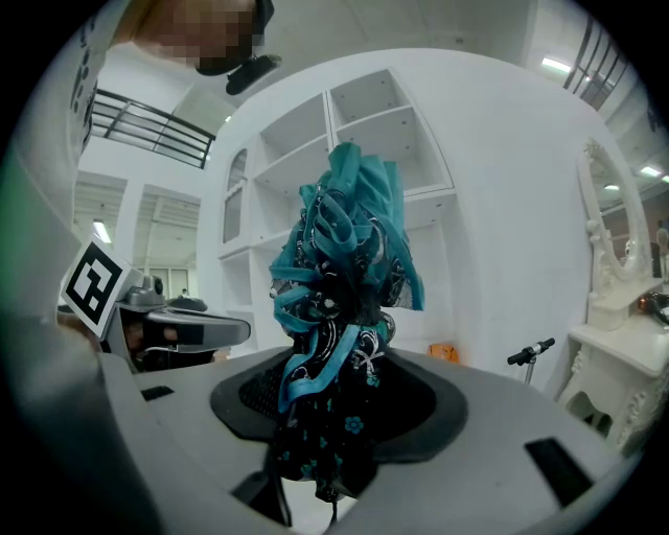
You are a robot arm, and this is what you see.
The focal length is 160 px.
Point (278, 165) — depth (m)? -> 0.577
Point (468, 238) — depth (m)? -> 0.285
Point (220, 149) — depth (m)? -> 1.507
Point (432, 319) — depth (m)? -> 0.516
